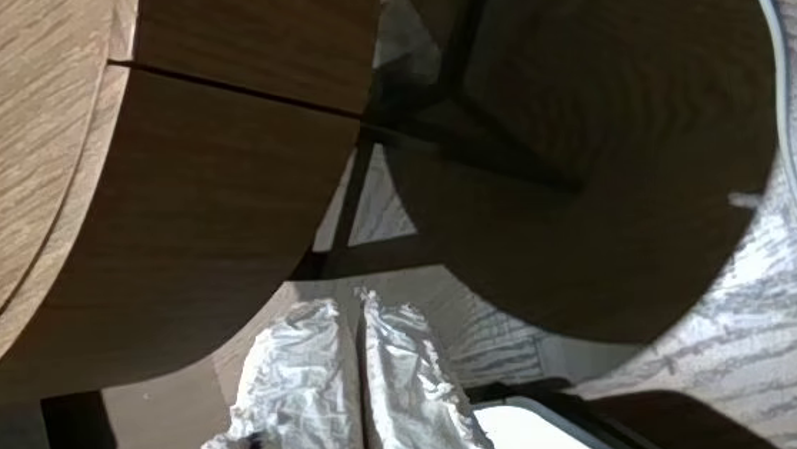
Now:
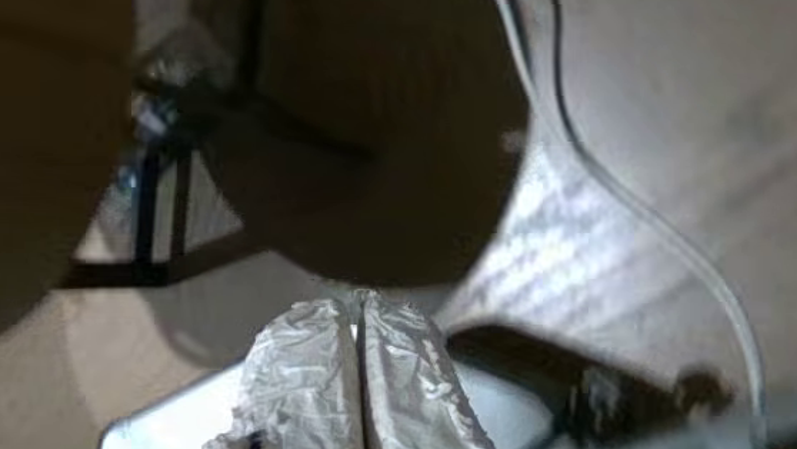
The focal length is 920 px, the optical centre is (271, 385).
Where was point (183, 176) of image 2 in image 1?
[360, 166]
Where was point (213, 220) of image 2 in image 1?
[385, 220]
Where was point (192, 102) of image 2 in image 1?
[385, 88]
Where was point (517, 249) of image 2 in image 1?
[723, 325]
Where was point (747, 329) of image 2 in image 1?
out of view
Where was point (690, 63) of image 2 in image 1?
out of view
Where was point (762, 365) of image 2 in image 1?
out of view
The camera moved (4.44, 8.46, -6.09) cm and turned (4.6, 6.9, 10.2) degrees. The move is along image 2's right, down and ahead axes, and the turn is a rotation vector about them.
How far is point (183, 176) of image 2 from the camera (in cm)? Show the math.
Match in image 1: (360, 166)
Lens distortion: small
With the camera's turn undone = (360, 166) rotated by (-4.6, -6.9, -10.2) degrees = (216, 241)
Parallax in y = 241 - 176 = 65 px
Pixels from centre = 241 - 385 = -144 px
Depth = (focal length * move down - pixels from centre * move ahead) / parallax = (920 * 8.46 - (-144) * (-6.09)) / 65 = (7783.2 - 876.96) / 65 = 6906.24 / 65 = 106.2 cm
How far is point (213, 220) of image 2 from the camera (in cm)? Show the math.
Match in image 1: (385, 220)
Lens distortion: small
With the camera's turn undone = (385, 220) rotated by (-4.6, -6.9, -10.2) degrees = (250, 288)
Parallax in y = 288 - 220 = 68 px
Pixels from centre = 288 - 385 = -97 px
Depth = (focal length * move down - pixels from centre * move ahead) / parallax = (920 * 8.46 - (-97) * (-6.09)) / 68 = (7783.2 - 590.73) / 68 = 7192.47 / 68 = 105.8 cm
